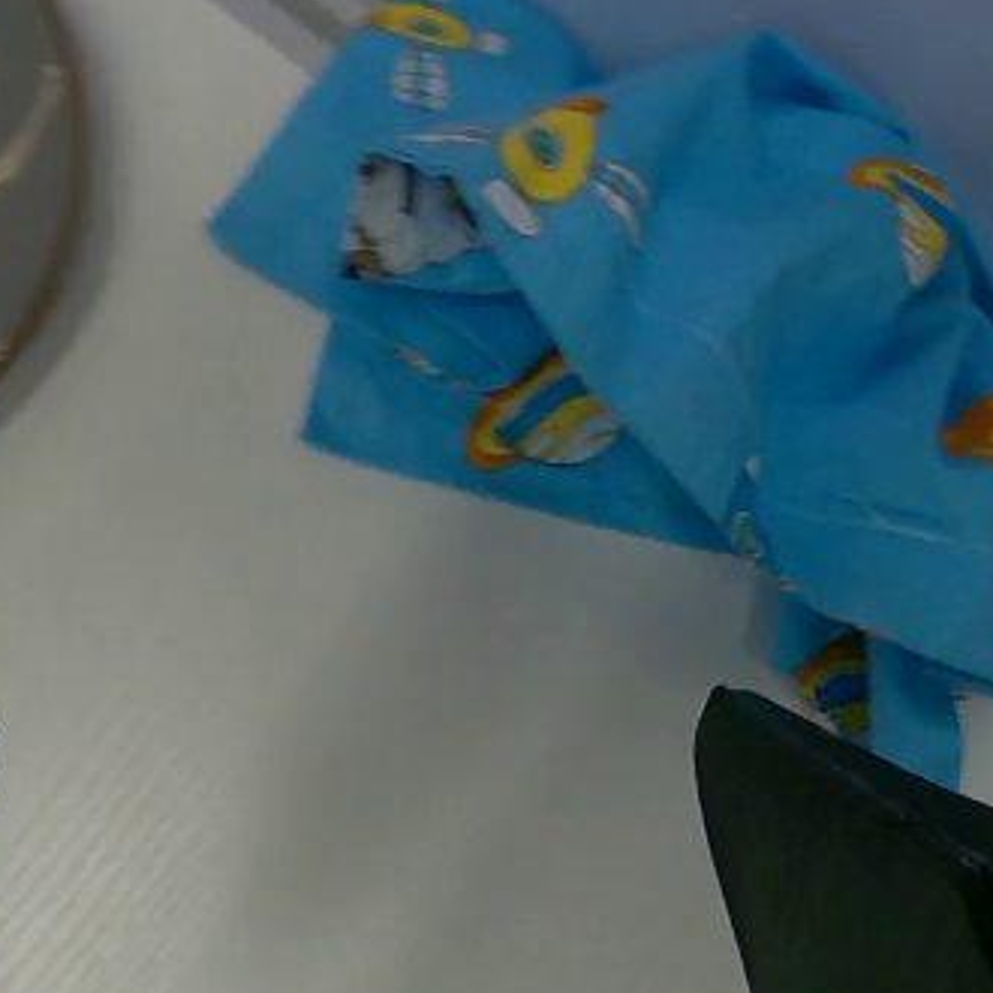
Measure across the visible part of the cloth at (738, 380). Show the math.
Real size ≈ 12.6 cm
Edges: (654, 536), (887, 108)
Size in the image = sqrt((887 - 654)^2 + (536 - 108)^2) = 487 px
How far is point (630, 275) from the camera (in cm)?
26.7
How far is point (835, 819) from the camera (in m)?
0.107
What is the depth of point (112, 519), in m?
0.325
